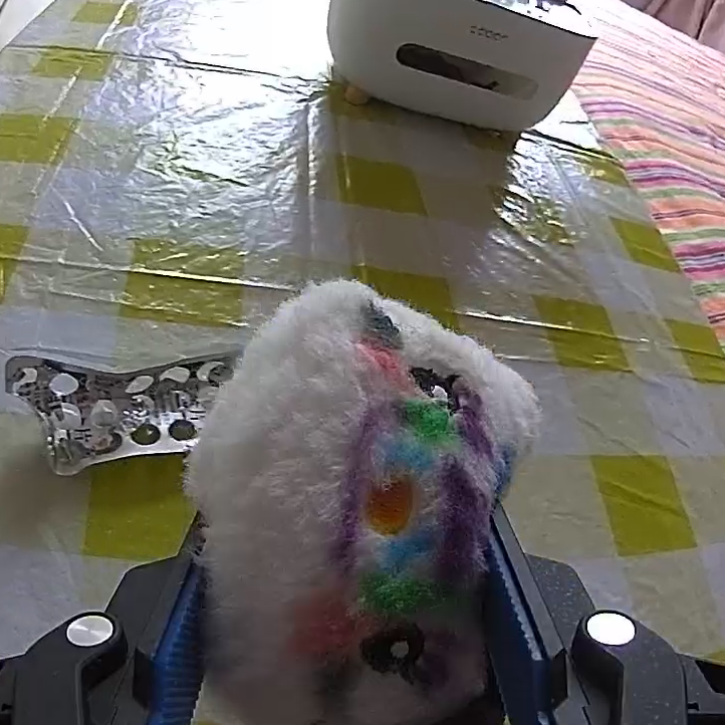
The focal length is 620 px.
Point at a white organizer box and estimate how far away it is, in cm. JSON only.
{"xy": [459, 27], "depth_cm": 38.5}
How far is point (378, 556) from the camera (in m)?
0.093
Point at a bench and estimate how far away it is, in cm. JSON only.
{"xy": [143, 158], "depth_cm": 34.4}
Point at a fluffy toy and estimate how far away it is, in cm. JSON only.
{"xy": [358, 539], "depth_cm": 9.3}
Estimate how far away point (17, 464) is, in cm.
21.0
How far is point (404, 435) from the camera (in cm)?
10.3
